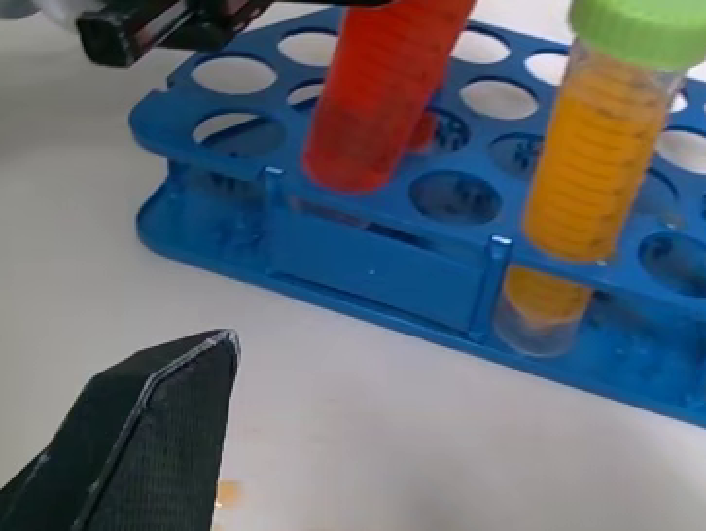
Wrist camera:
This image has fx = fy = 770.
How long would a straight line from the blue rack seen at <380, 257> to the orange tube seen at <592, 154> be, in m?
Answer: Straight-line distance, the blue rack seen at <380, 257> to the orange tube seen at <592, 154>: 0.072 meters.
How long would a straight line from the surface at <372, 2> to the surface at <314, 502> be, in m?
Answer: Straight-line distance, the surface at <372, 2> to the surface at <314, 502>: 0.129 meters.
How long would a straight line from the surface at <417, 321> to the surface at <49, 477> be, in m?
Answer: Straight-line distance, the surface at <417, 321> to the surface at <49, 477>: 0.188 meters.
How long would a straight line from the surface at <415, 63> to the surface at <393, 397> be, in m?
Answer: Straight-line distance, the surface at <415, 63> to the surface at <393, 397>: 0.099 meters.
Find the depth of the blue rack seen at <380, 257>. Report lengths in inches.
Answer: In camera coordinates, the blue rack seen at <380, 257> has a depth of 9.3 inches.
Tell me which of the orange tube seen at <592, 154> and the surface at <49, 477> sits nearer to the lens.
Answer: Comparing how far the orange tube seen at <592, 154> and the surface at <49, 477> are from the camera, the nearer is the surface at <49, 477>.
